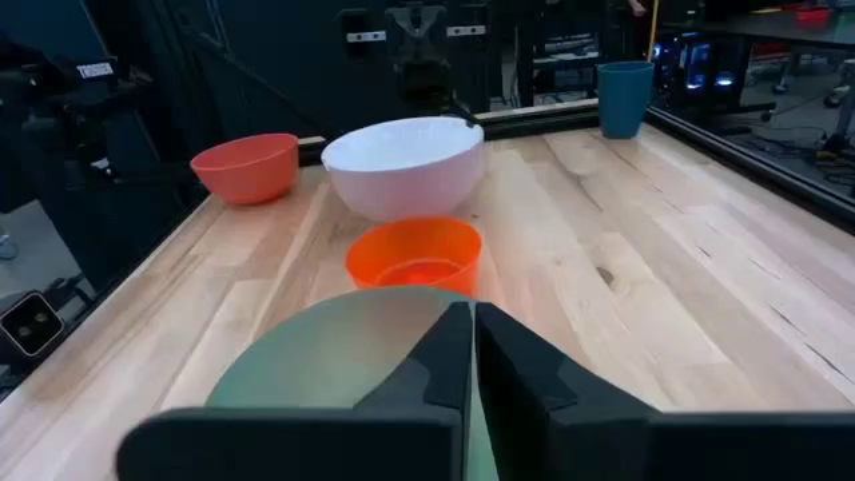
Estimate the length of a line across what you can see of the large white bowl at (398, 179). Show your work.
Physical size ≈ 16.5 cm
Edge pixels: (331, 178), (483, 159)
Size in the image = √((483 − 331)² + (178 − 159)²) = 153 px
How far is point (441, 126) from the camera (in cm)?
53.8
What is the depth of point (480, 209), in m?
0.523
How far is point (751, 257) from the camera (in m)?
0.375
